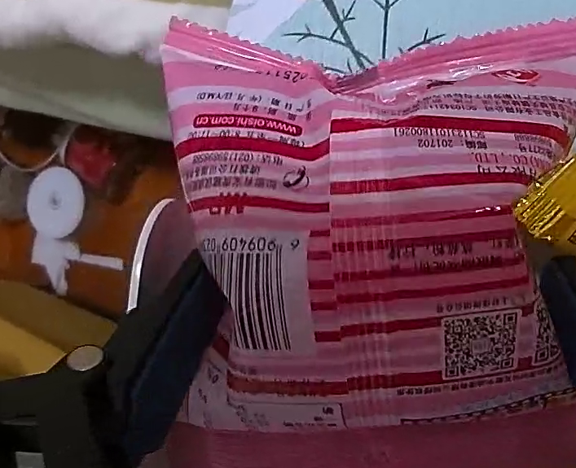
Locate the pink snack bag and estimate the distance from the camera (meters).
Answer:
(377,234), 0.086 meters

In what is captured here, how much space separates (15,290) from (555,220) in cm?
77.0

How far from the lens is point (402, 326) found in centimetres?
8.7

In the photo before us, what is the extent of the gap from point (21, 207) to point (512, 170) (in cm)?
97.6

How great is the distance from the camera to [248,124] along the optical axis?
3.98 inches

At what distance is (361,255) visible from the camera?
0.282ft

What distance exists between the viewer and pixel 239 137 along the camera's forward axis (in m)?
0.100

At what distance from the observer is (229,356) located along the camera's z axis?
9.8 centimetres

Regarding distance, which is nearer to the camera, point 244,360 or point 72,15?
point 244,360

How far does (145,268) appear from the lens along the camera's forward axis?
0.372 feet

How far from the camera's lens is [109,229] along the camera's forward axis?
0.895 metres

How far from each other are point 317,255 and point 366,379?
1.00 inches

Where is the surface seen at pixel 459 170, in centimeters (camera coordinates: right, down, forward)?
(3.1, -1.1, 8.7)

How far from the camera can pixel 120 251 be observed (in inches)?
35.47

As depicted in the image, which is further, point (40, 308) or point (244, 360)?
point (40, 308)

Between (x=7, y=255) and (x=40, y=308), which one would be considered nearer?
(x=40, y=308)

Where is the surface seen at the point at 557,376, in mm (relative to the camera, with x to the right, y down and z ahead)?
(52, 31, 88)

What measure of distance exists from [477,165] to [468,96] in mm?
17
